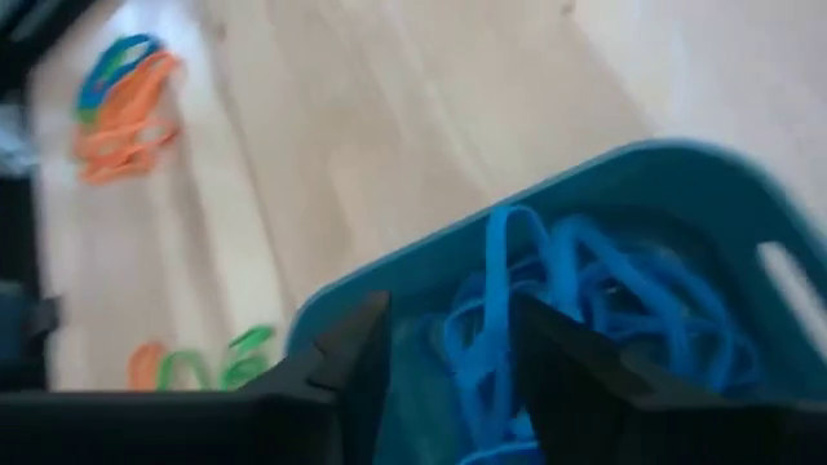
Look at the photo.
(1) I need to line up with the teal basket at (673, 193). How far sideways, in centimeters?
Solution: 6.5 centimetres to the right
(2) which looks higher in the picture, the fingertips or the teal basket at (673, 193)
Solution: The teal basket at (673, 193)
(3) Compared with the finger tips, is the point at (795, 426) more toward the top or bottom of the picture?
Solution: Bottom
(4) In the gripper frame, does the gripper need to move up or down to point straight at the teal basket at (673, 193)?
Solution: Up
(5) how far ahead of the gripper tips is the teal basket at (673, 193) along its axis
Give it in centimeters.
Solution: Approximately 2.2 centimetres
